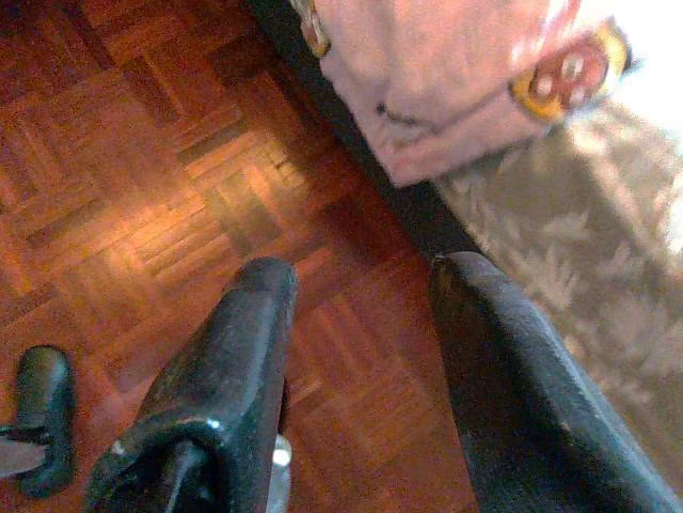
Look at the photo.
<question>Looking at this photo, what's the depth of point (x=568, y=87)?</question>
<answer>296 mm.</answer>
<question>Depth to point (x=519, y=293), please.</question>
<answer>76 mm.</answer>
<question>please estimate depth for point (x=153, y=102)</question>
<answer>712 mm.</answer>
